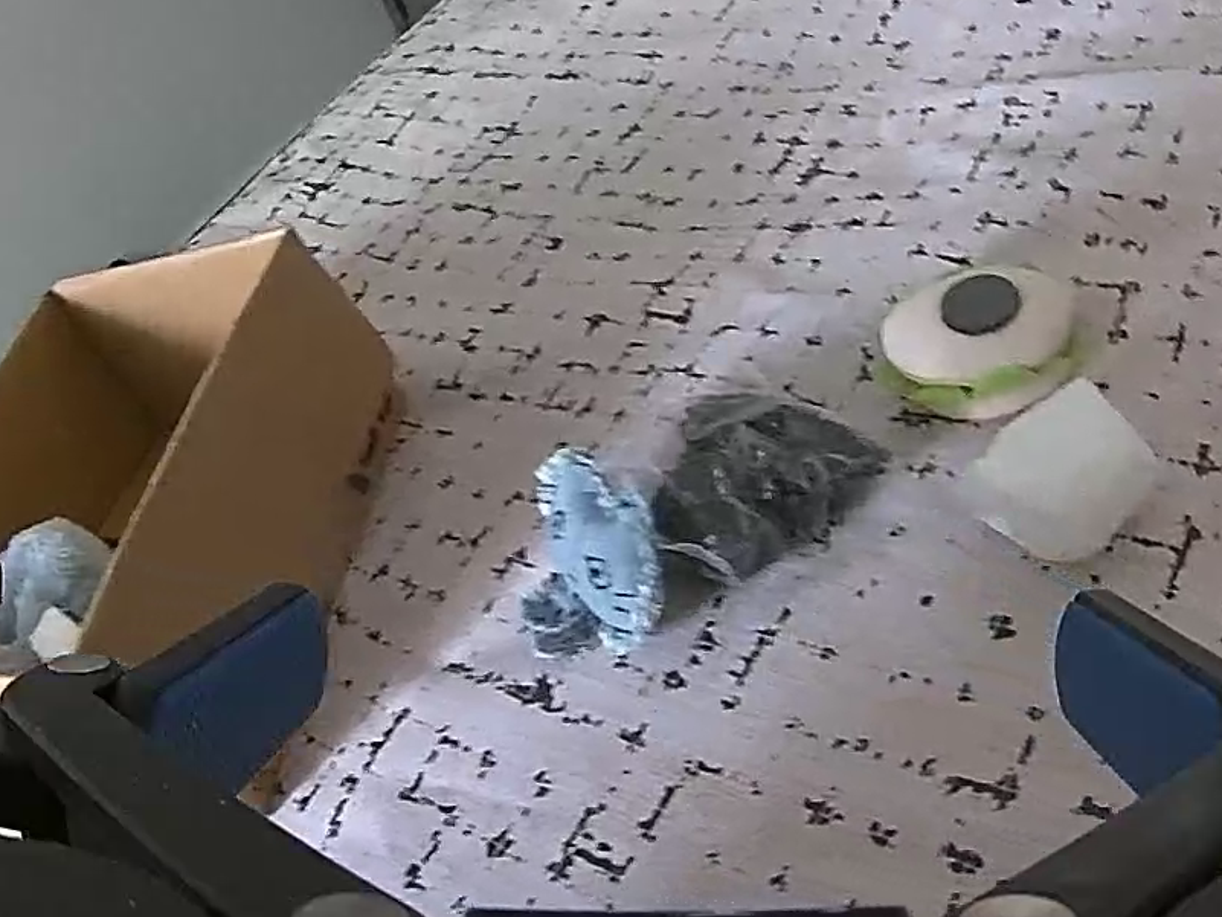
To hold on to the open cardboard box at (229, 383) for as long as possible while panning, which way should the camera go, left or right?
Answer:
Left.
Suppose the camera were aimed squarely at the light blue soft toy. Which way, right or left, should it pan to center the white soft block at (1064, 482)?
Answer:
Right.
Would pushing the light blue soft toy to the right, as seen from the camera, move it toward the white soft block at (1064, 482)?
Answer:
Yes.
